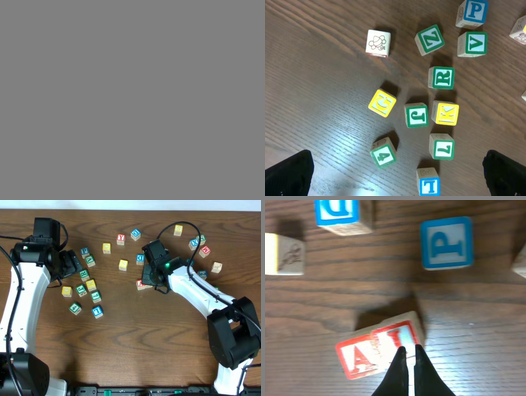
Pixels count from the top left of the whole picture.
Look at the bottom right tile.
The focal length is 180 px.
wrist image vertical delta from the tool axis to the yellow cube @ (271,253): 47 mm up
left/right shift for the yellow cube @ (271,253): 99 mm left
tool tip to the yellow cube @ (271,253) along axis: 57 mm
